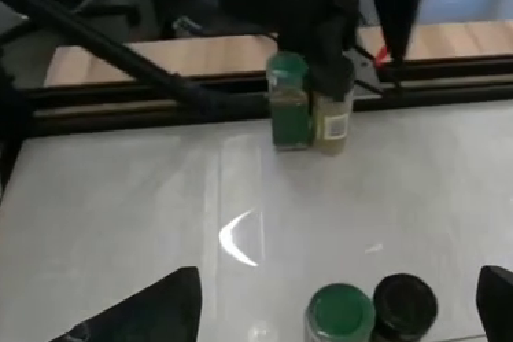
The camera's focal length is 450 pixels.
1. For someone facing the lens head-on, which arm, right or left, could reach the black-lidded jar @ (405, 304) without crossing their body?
left
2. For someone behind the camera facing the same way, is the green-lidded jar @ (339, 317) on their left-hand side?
no
